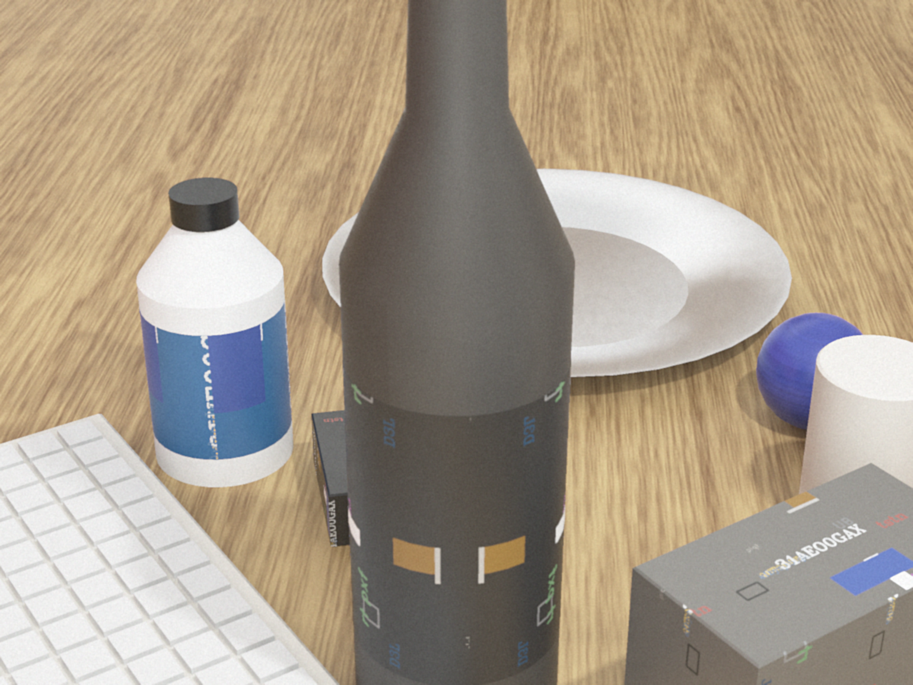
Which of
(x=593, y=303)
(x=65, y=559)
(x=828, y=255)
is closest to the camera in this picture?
(x=65, y=559)

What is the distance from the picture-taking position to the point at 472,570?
1.679 ft

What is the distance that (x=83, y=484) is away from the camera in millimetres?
684

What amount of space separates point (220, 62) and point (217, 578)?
2.268 feet

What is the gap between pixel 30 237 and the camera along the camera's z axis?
3.107ft

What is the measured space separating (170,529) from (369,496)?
171 mm

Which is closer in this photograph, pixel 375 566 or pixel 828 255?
pixel 375 566

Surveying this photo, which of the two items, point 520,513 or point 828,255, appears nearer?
point 520,513

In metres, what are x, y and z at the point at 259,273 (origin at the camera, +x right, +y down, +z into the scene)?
(-0.087, -0.030, 0.680)

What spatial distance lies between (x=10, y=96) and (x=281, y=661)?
710 millimetres

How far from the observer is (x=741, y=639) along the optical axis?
1.637 feet

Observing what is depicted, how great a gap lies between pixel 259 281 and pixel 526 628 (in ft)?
0.725

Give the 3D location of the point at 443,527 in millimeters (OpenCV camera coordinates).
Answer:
(-4, 60, 503)

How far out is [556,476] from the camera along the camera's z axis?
517 millimetres

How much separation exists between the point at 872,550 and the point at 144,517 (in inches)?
11.97

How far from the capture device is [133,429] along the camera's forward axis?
75.5 centimetres

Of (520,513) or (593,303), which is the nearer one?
(520,513)

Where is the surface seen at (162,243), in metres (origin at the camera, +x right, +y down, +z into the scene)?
(-0.130, -0.043, 0.682)

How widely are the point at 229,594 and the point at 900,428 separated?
0.277 m

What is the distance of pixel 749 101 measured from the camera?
1154 mm

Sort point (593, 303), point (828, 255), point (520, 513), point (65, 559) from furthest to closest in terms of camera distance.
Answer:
1. point (828, 255)
2. point (593, 303)
3. point (65, 559)
4. point (520, 513)

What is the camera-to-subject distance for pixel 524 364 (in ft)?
1.576

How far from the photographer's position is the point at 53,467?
69.5cm
